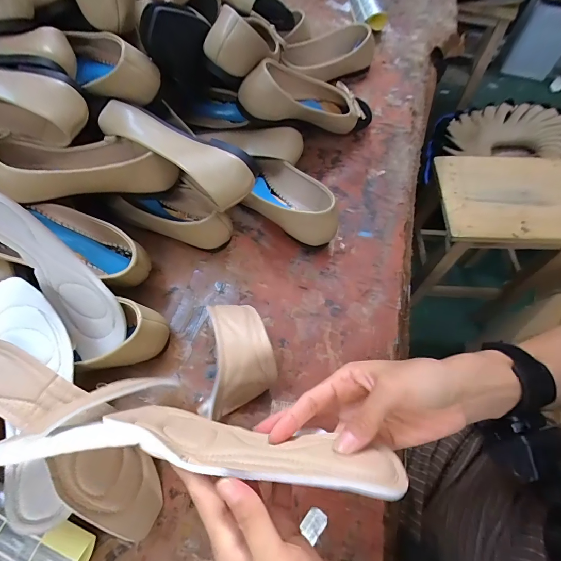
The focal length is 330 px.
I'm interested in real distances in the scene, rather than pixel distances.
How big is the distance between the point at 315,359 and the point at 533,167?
0.77 m

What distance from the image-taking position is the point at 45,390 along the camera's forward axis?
0.32 meters

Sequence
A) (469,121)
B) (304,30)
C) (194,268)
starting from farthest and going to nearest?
1. (469,121)
2. (304,30)
3. (194,268)

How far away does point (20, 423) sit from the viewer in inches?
11.76

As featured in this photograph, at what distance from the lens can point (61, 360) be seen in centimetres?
33.6

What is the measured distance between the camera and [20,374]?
31.7cm

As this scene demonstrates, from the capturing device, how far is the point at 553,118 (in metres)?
1.13

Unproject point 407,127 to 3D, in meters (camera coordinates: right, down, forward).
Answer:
(0.216, -0.262, 0.569)

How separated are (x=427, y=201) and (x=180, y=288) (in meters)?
0.77

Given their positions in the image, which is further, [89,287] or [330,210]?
[330,210]

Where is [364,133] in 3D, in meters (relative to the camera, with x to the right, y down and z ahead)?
(0.141, -0.248, 0.563)

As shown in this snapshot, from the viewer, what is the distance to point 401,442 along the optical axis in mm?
262

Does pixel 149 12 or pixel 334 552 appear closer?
pixel 334 552

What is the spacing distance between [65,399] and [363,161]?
0.51m

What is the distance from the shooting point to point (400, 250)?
1.540 ft

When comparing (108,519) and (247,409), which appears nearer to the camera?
(108,519)

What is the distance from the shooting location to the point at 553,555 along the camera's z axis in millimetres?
279

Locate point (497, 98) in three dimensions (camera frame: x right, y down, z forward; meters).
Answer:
(1.107, -0.926, 1.698)

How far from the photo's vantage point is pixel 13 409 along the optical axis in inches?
11.91

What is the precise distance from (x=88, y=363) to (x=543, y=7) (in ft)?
6.51

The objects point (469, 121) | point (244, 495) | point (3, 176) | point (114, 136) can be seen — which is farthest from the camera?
point (469, 121)

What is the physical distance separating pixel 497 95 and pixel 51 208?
203.4 centimetres

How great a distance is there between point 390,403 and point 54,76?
47.2cm
